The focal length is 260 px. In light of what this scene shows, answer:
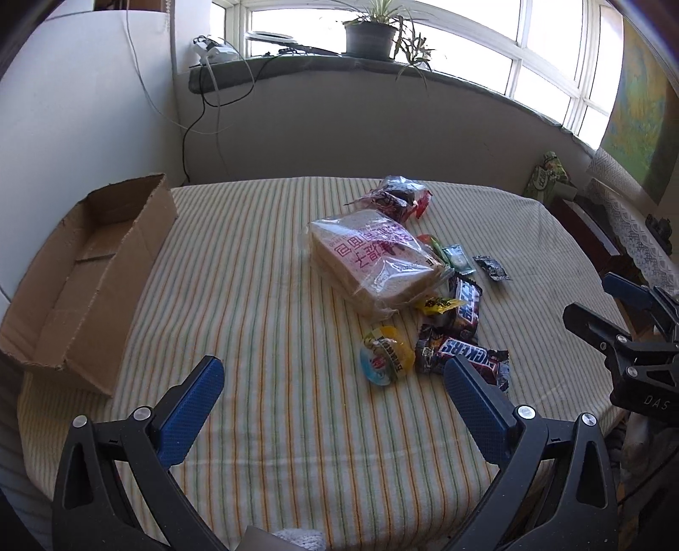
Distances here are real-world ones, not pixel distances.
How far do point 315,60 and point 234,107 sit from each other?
226 millimetres

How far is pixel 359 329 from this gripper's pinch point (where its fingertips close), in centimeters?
7.7

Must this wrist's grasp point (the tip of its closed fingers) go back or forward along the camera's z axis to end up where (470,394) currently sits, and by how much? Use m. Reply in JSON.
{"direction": "back", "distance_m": 0.051}

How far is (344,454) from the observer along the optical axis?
0.139 m

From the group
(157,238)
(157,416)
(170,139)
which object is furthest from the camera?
(170,139)

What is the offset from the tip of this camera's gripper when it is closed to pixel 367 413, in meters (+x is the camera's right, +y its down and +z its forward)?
(0.023, 0.054, 0.029)

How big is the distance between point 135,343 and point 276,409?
0.447ft

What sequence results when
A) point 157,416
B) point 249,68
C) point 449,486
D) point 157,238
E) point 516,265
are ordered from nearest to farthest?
point 157,416, point 449,486, point 157,238, point 516,265, point 249,68

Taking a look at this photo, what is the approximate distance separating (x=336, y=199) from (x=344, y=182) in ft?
0.171

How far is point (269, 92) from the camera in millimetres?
496

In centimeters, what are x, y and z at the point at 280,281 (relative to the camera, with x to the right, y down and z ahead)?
(-4.9, 0.0, 23.3)

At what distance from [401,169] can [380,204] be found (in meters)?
0.494

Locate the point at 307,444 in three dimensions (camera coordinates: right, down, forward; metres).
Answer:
(-0.017, 0.104, 0.142)

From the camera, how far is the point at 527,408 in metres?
0.060

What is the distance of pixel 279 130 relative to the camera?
1.862ft

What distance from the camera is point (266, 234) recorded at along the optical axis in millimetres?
274

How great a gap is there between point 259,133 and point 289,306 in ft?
1.786

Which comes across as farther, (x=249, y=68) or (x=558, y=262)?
(x=249, y=68)

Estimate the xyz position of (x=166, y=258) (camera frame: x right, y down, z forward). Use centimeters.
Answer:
(-18.1, -2.4, 24.1)

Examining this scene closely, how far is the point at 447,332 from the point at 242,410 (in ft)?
0.545

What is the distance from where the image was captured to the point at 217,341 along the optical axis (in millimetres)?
184

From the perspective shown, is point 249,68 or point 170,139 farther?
point 170,139

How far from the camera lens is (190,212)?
29.7cm

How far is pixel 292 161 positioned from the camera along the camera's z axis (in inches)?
24.92

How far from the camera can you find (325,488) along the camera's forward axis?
122 mm

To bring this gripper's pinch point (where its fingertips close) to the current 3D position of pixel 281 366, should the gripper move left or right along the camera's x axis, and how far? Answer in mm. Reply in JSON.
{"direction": "left", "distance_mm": 37}
